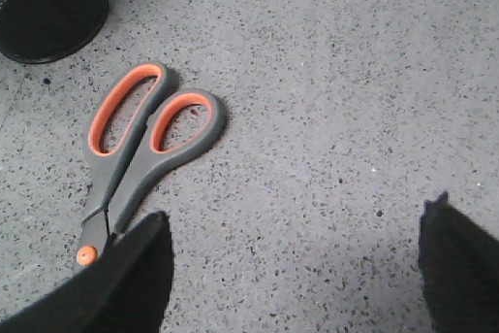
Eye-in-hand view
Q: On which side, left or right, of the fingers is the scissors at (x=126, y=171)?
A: Left.
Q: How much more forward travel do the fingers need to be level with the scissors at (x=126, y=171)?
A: 0.141 meters.
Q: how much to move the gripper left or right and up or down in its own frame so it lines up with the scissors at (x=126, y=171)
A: 0.095 meters left, then 0.053 meters down.
